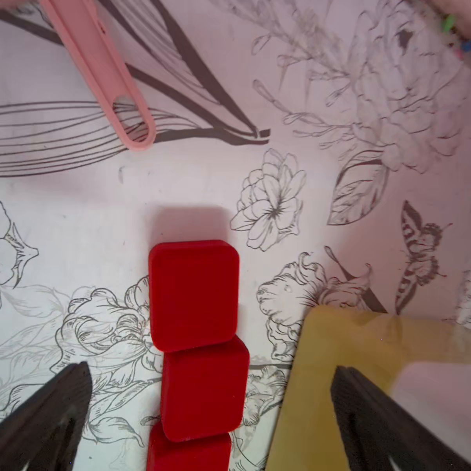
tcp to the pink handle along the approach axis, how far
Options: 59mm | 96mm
96mm
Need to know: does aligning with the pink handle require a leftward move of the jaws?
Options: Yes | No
Yes
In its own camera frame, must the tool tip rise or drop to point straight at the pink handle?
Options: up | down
up
